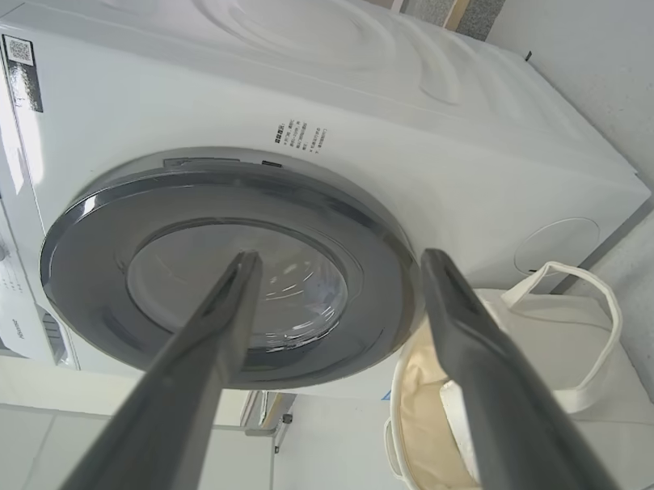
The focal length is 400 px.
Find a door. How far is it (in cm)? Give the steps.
Position in the image: (92, 271)
Opposite edges: (49, 236), (412, 309)
Apparent size = √((412 - 49)² + (309 - 236)²) = 370 px
True size ≈ 42.9 cm
Depth = focal length × true size / apparent size = 400 × 42.9 / 370 = 46.4 cm
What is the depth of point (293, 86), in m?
0.381
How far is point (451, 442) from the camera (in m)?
0.592
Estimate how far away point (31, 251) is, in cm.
48.8
